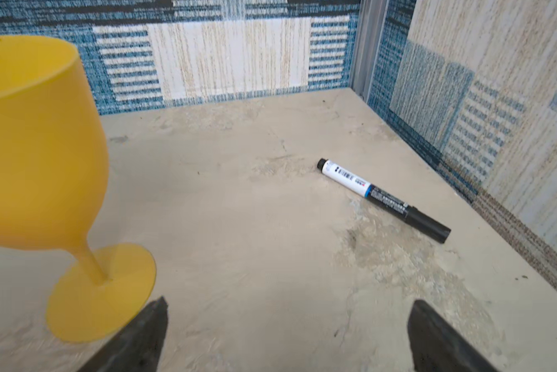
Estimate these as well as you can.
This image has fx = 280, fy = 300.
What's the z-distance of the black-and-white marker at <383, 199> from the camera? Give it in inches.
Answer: 11.3in
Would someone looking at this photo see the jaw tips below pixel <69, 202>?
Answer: yes
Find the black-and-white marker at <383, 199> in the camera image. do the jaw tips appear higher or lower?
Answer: lower
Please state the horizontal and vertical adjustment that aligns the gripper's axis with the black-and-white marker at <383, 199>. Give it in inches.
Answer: 3.8in right, 2.8in down
